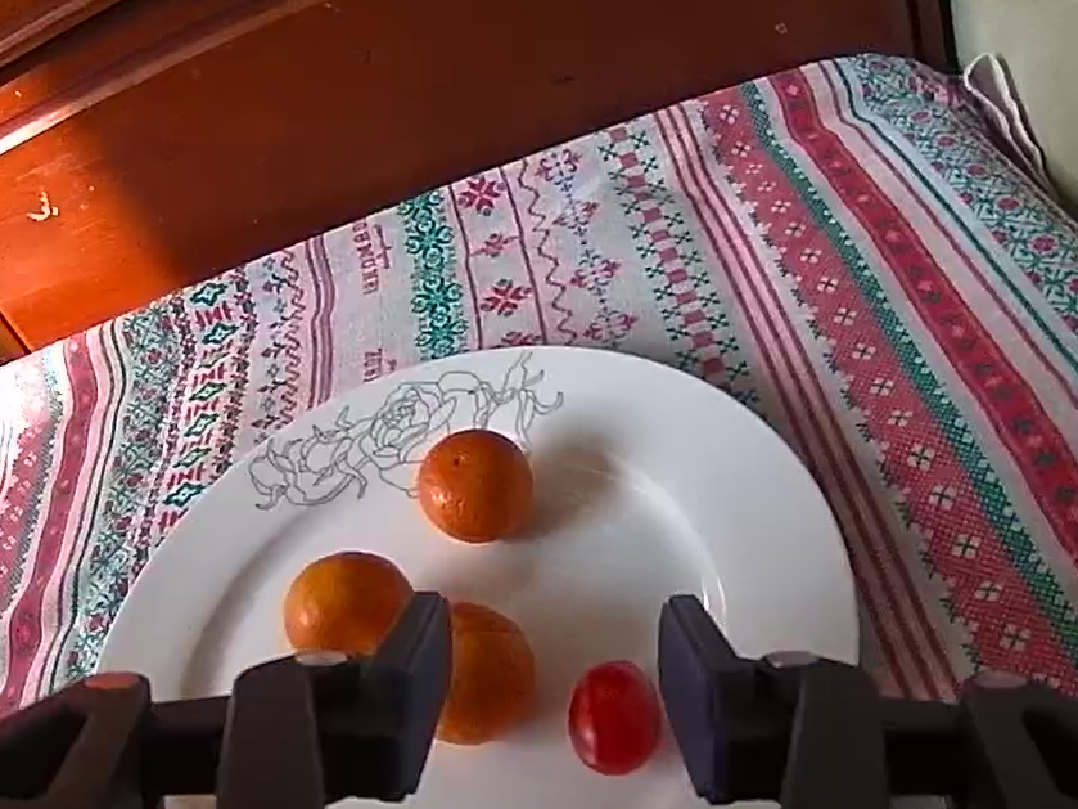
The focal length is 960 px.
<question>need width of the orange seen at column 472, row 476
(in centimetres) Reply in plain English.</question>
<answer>Side to side, the width of the orange seen at column 472, row 476 is about 3 centimetres.</answer>
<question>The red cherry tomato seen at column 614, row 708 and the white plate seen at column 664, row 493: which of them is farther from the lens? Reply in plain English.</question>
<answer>Comparing how far the red cherry tomato seen at column 614, row 708 and the white plate seen at column 664, row 493 are from the camera, the farther is the white plate.</answer>
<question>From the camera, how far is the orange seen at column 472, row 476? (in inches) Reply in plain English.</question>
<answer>Along the camera's viewing axis, the orange seen at column 472, row 476 is 10 inches out.</answer>
